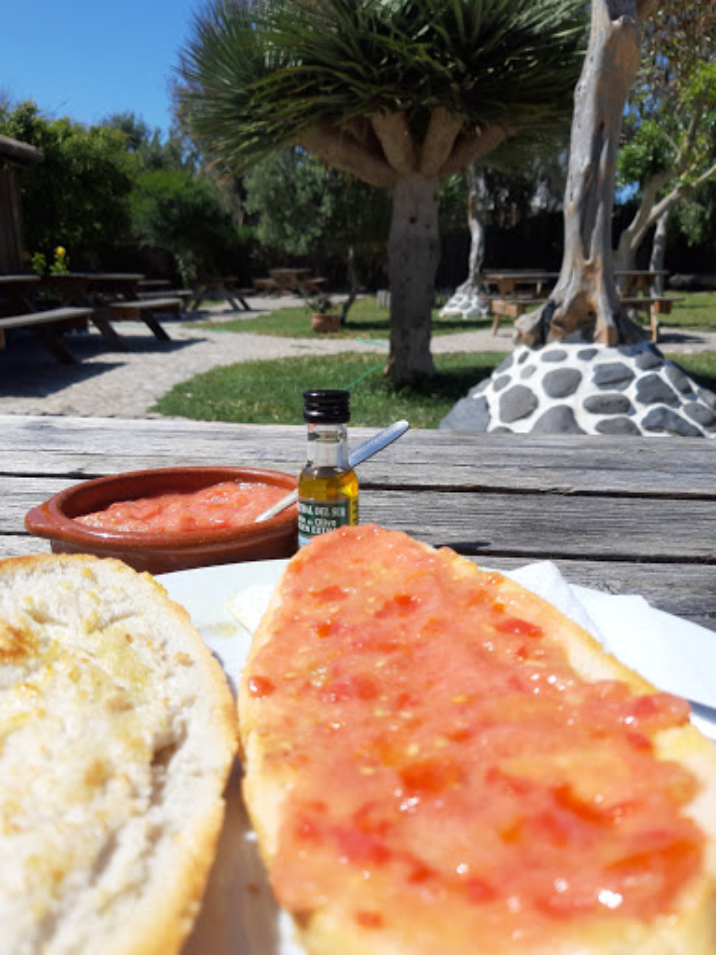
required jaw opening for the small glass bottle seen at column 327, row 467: 26 mm.
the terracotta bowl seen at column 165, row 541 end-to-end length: 137 mm.
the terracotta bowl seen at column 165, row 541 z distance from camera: 575 mm.
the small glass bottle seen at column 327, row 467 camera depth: 587 mm.
